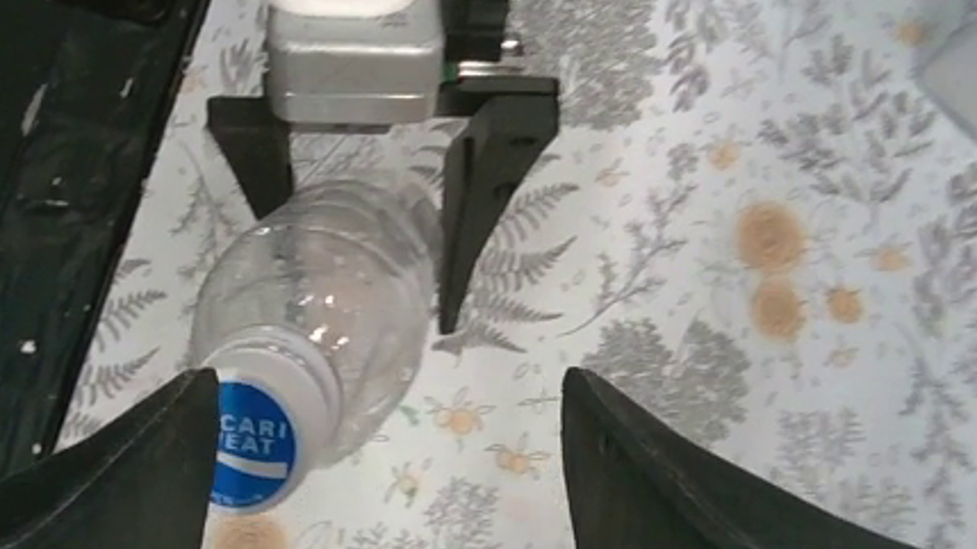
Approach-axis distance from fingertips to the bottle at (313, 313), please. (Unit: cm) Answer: about 4.1 cm
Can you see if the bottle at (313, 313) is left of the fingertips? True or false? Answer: true
